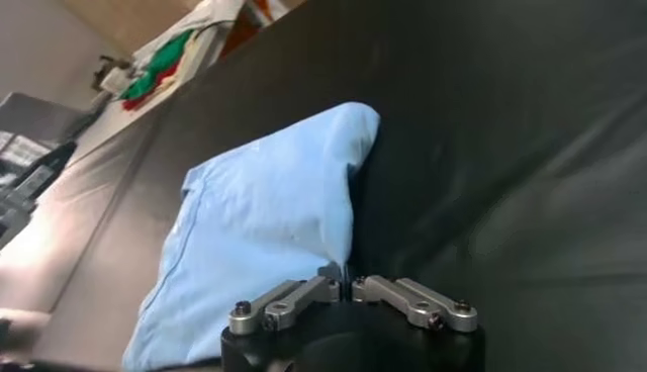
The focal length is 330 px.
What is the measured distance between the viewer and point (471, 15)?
0.970 ft

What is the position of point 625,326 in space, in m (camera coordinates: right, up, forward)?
(0.131, -0.059, 0.144)

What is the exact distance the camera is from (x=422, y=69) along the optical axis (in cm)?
30.2

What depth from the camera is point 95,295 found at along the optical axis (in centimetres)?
52.3

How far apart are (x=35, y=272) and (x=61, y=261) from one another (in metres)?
0.152

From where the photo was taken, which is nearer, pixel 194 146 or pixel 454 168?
pixel 454 168

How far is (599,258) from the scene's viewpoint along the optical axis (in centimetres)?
16.0

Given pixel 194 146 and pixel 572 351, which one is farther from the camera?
pixel 194 146

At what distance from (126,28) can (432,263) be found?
2.377m

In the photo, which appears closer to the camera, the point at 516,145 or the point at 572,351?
the point at 572,351

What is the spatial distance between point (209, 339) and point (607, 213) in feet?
0.999

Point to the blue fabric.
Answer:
(264,222)

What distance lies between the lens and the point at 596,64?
8.09 inches

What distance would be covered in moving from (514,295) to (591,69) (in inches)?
5.95

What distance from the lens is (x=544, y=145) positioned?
7.98 inches

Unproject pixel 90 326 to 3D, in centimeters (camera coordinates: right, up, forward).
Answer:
(-34.4, -19.6, 48.2)

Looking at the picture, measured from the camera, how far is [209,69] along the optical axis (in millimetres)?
713

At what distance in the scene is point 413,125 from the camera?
0.276 meters
